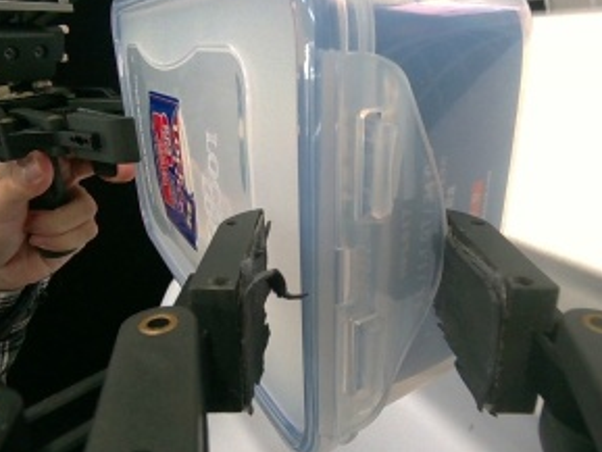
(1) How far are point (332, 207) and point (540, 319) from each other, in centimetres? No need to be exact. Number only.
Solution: 4
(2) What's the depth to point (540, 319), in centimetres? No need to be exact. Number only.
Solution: 7
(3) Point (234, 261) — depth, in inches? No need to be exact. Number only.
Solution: 3
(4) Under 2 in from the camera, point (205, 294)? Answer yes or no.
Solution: No
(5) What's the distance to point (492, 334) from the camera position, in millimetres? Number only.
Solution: 76
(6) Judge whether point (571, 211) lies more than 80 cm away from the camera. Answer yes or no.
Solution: No
